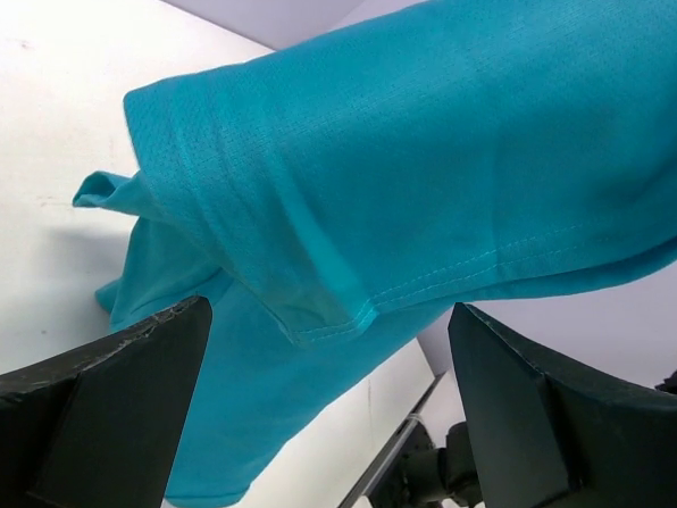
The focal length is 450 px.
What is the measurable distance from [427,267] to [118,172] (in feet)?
1.271

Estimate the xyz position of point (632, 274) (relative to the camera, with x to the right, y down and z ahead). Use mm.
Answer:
(115, 8, 172)

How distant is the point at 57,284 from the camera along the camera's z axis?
1.157ft

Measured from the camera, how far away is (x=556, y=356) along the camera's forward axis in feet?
0.310

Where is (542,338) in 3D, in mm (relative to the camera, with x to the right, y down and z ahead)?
(359, 148, 774)

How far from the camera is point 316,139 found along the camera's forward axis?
0.127 meters

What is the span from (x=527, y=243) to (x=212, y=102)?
0.119 metres

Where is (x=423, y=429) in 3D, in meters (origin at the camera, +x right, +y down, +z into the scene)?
(0.134, 0.276, 0.696)

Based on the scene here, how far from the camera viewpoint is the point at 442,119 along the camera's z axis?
12.9 cm

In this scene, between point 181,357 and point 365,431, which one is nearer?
point 181,357

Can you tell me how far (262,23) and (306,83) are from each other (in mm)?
746

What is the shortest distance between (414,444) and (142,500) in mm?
615

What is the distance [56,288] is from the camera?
1.151 feet

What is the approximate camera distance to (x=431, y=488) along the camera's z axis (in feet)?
1.872

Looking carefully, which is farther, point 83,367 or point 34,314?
point 34,314

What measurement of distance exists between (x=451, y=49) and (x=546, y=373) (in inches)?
3.62

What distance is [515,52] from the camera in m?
0.125

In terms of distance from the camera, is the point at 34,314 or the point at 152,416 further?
the point at 34,314

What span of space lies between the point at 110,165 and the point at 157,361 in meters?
0.394

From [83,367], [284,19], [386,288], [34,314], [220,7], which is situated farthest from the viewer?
[284,19]

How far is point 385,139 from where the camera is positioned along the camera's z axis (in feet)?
0.424

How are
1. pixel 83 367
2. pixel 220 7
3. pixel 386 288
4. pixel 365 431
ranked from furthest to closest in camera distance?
pixel 220 7
pixel 365 431
pixel 386 288
pixel 83 367

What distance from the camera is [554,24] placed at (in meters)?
0.124
